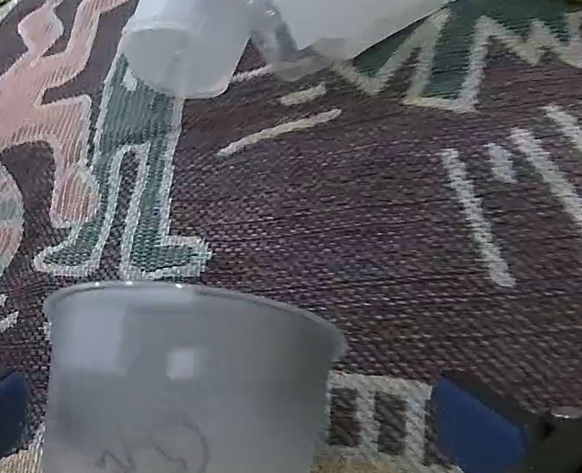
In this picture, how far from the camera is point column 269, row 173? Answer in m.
0.260 metres
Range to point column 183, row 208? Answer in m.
0.267 metres
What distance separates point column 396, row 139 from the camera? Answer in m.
0.247 metres
